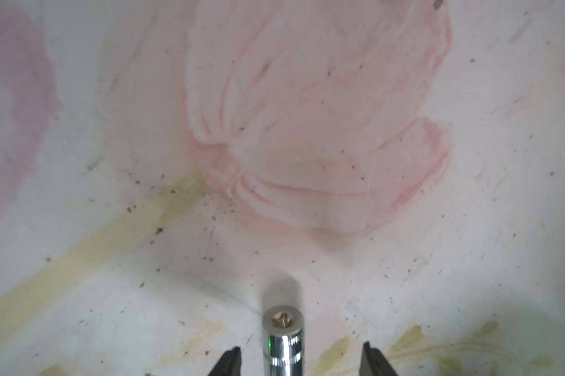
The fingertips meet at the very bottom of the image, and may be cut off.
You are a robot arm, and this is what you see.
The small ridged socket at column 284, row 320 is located 0.022m from the end effector's fingertips.
